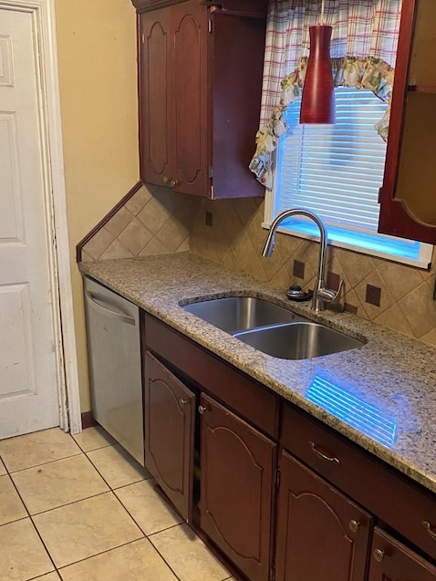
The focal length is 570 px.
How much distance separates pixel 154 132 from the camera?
112 inches

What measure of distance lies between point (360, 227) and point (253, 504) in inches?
43.9

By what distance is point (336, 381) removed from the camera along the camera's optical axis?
5.40 feet

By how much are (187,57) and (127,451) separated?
1.88 metres

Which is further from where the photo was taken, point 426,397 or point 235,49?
point 235,49

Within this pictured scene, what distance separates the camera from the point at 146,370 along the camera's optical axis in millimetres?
2492

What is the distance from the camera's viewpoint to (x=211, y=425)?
6.73 feet

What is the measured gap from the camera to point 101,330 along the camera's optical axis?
2868 mm

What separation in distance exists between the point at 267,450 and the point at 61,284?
5.35 feet

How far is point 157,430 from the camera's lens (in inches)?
96.8

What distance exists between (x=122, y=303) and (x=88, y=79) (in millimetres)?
1110

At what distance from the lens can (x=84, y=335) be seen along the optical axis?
122 inches

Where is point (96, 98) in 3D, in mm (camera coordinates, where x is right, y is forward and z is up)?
(-593, 2845, 932)

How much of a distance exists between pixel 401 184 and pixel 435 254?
39 centimetres

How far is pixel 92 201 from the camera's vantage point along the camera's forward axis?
294cm

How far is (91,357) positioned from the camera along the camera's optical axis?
3.07 metres

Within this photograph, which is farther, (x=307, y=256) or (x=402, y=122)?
(x=307, y=256)

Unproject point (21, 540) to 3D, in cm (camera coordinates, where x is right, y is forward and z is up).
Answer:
(-80, 231, -102)

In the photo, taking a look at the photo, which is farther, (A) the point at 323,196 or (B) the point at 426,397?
(A) the point at 323,196

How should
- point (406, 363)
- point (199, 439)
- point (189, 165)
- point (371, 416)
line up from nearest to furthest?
point (371, 416) → point (406, 363) → point (199, 439) → point (189, 165)

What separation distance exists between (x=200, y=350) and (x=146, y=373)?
1.78ft

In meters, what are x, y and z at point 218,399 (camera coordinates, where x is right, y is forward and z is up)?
(0.00, 1.99, -0.38)

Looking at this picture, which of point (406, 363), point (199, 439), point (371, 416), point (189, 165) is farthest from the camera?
point (189, 165)
